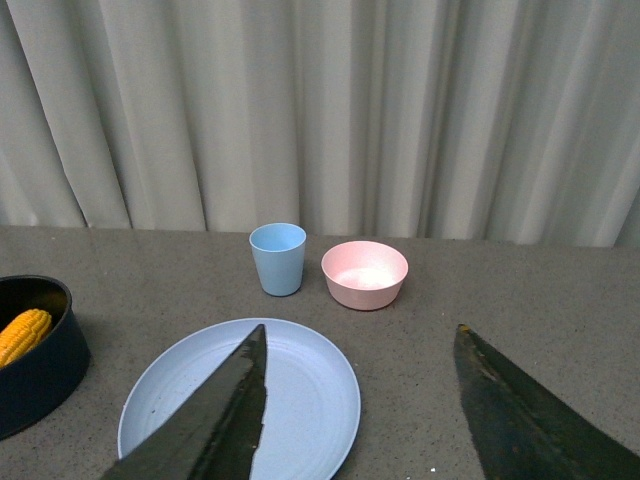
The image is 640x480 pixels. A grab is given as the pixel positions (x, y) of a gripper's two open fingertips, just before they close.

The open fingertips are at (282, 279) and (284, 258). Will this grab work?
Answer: Yes

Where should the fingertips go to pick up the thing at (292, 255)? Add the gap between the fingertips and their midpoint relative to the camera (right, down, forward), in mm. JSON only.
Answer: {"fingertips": [[246, 266], [310, 264]], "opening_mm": 87, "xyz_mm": [-57, 28, 545]}

